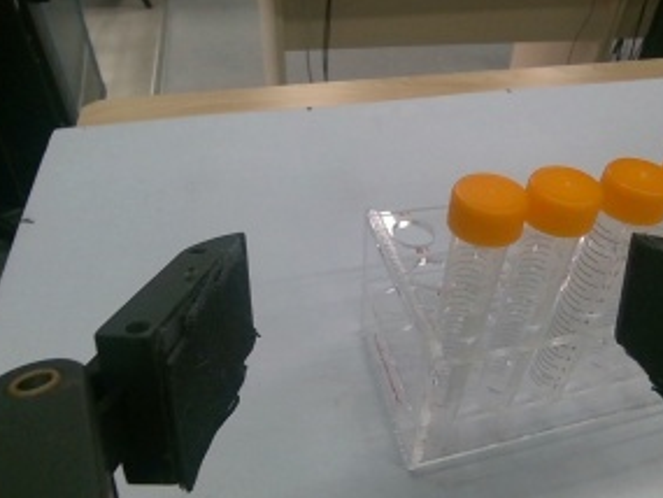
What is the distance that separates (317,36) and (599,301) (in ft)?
5.08

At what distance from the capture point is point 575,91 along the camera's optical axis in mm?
489

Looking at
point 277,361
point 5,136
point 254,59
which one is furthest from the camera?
point 254,59

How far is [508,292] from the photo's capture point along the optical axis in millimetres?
151

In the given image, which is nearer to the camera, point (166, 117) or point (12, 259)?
point (12, 259)

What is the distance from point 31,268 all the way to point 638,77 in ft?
2.08

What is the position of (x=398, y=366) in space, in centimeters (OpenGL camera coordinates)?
(3.2, -5.5, -23.3)

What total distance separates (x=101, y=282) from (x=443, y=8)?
1560 millimetres

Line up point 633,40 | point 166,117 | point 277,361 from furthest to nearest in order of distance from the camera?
point 633,40, point 166,117, point 277,361

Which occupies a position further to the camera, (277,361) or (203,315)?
(277,361)

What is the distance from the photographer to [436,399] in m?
0.18

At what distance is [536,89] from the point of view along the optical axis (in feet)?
1.61

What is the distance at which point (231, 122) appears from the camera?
0.43 m

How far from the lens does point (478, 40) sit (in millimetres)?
1631

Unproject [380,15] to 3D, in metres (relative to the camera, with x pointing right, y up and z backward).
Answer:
(0.153, 0.715, -1.544)

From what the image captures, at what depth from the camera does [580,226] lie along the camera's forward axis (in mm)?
133

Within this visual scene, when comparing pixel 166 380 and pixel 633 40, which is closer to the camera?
pixel 166 380

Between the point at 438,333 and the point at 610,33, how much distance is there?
6.275 ft

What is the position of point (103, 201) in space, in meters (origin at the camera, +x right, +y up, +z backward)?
(-0.146, 0.031, -0.343)

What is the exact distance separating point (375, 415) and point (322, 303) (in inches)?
2.82

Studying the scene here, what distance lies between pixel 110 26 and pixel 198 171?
2962 millimetres

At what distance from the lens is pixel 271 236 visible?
31.4 centimetres

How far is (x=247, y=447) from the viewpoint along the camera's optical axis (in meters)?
0.21
